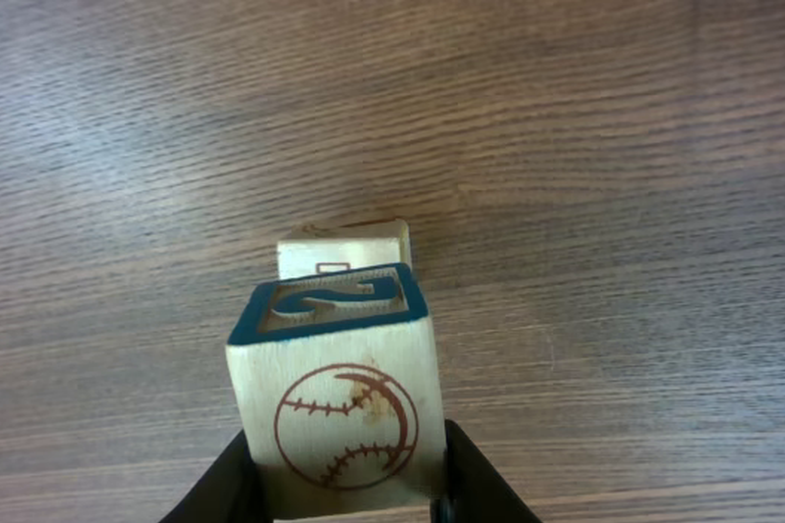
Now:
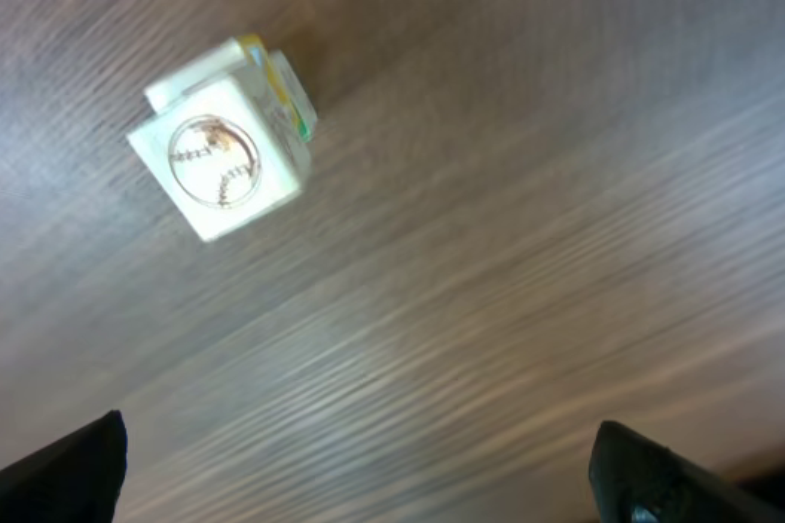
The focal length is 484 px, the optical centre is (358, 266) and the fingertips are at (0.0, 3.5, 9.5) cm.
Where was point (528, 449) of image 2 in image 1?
out of view
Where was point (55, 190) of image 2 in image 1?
[116, 244]
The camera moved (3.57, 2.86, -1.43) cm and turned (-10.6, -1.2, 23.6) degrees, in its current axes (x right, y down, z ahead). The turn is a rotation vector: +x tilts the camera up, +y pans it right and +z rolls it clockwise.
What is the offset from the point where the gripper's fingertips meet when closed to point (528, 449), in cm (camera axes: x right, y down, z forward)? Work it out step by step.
Same point in image 1: out of view, so can't triangulate
Estimated depth ~ 28.1 cm
Right of the camera ~ 10.0 cm
Down from the camera ~ 10.7 cm
Offset = (right, down, depth) - fingertips = (10.0, 10.7, 28.1) - (0.0, 3.5, 9.5) = (10.0, 7.2, 18.6) cm
Would the fingertips close on that exact spot? no
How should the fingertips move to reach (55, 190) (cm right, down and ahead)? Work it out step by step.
Same point in image 1: (116, 244)
Lens distortion: small
Corrected for the turn = (116, 244) rotated by (10.6, 1.2, -23.6) degrees = (120, 254)
Parallax in x = 120 - 55 = 65 px
Pixels from centre = 120 - 358 = -238 px
Depth = (focal length * move right - pixels from centre * move ahead) / parallax = (484 * 3.57 - (-238) * (-1.43)) / 65 = (1727.88 - 340.34) / 65 = 1387.54 / 65 = 21.3 cm
Right of the camera = (x - centre x) * depth / focal length = (55 - 358) * 21.3 / 484 = -13.3 cm
Down from the camera = (y - centre y) * depth / focal length = (190 - 266) * 21.3 / 484 = -3.3 cm
Offset = (right, down, depth) - fingertips = (-13.3, -3.3, 21.3) - (0.0, 3.5, 9.5) = (-13.3, -6.8, 11.8) cm
Would the fingertips close on that exact spot? no
